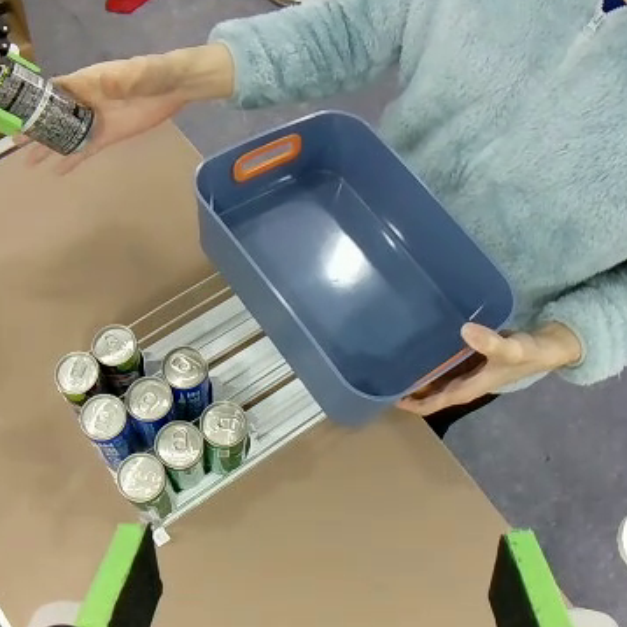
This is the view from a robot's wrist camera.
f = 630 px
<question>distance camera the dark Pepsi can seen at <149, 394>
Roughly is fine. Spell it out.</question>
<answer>Twenty-six inches.</answer>
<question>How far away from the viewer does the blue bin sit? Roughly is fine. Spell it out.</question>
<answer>Twenty-six inches.</answer>
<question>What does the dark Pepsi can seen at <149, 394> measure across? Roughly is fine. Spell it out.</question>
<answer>Two inches.</answer>
